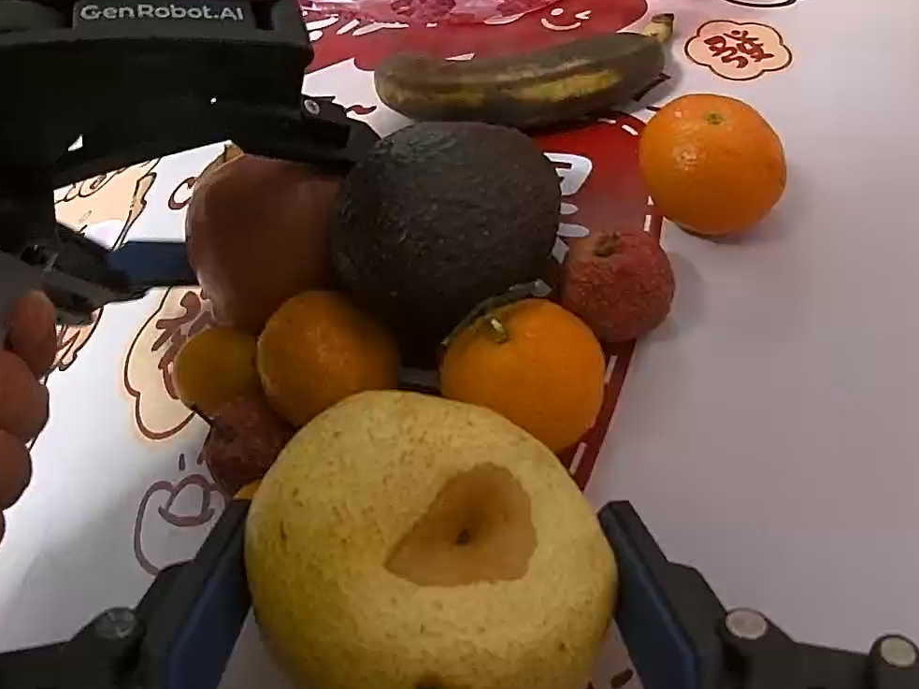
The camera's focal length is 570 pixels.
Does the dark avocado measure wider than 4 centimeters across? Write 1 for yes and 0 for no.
1

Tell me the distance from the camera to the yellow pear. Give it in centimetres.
around 8.3 centimeters

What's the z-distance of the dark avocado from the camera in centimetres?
around 13.2 centimeters

